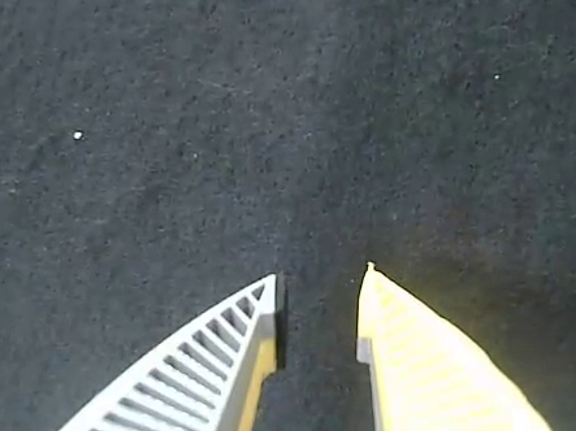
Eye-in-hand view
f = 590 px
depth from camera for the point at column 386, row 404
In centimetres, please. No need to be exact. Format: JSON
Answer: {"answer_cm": 9}
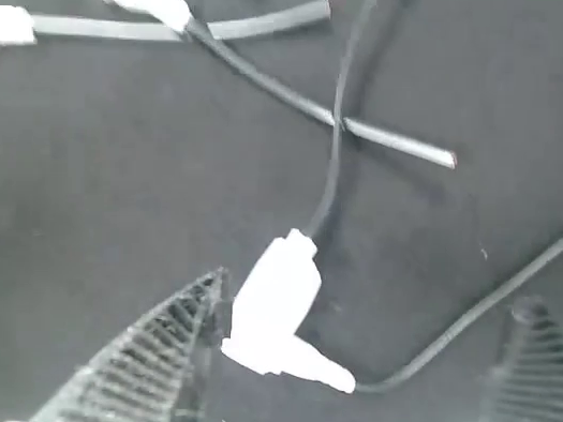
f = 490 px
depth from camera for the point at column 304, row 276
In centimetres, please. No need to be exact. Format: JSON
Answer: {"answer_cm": 21}
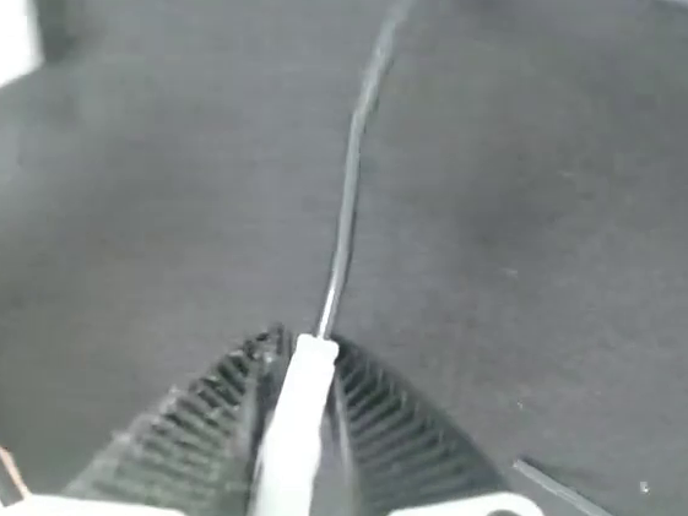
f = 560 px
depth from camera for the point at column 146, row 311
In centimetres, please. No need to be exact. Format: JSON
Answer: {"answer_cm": 20}
